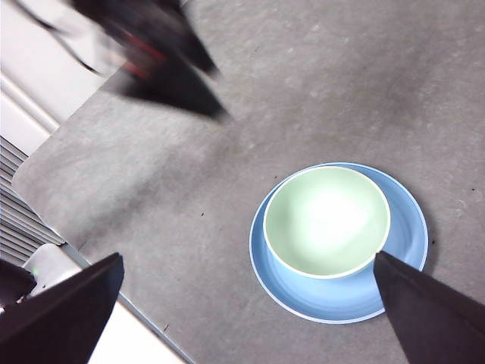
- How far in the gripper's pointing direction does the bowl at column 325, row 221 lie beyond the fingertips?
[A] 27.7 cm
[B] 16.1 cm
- A
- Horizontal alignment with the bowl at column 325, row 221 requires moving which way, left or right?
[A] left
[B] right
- B
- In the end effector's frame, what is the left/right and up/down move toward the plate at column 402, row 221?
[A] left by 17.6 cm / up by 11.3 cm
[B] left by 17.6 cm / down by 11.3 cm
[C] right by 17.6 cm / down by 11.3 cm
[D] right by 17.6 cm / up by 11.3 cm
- C
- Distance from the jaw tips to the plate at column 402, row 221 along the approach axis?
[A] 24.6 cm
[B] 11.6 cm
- A
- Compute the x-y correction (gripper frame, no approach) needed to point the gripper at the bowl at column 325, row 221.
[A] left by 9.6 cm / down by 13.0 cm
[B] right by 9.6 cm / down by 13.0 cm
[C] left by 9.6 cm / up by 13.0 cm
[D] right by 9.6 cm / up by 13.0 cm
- B
